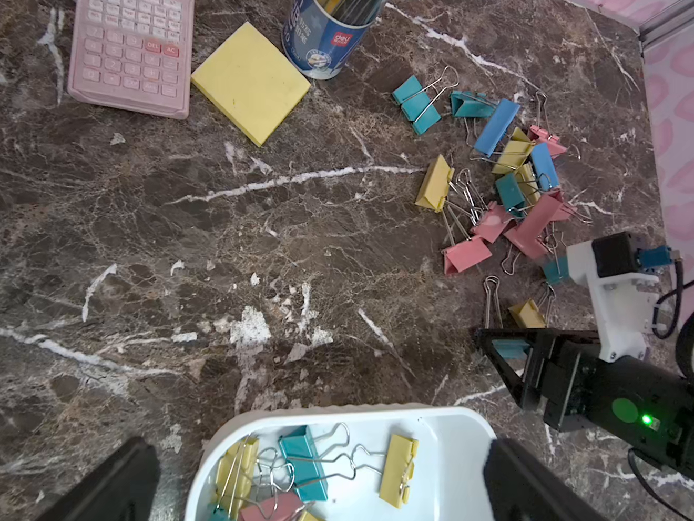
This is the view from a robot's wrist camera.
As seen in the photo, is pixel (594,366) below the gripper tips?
No.
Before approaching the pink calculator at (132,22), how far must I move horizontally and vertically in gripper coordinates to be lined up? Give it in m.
0.144 m left and 0.115 m up.
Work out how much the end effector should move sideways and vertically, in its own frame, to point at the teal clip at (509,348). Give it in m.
0.184 m right and 0.142 m down.
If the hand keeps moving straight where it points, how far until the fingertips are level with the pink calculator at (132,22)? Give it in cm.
25.5 cm.
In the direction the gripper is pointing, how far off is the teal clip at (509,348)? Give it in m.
0.206 m.
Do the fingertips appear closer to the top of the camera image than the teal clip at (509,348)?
No.
